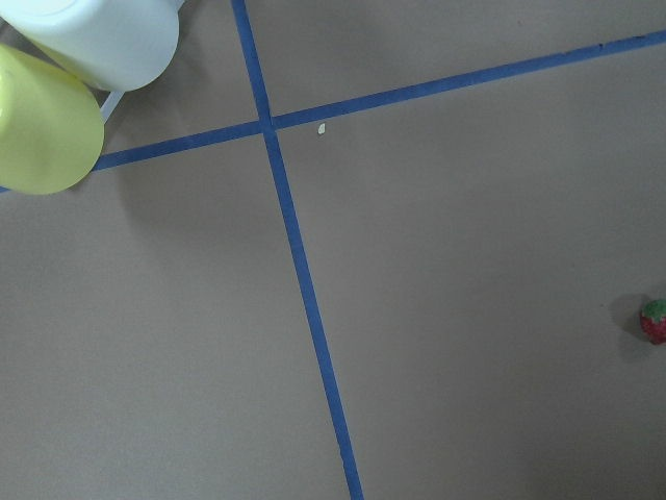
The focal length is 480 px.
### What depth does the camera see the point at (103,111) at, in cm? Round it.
Roughly 34 centimetres

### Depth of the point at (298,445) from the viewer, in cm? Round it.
Roughly 37 centimetres

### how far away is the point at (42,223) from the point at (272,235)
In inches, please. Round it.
Roughly 7 inches

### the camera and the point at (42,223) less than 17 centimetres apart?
No

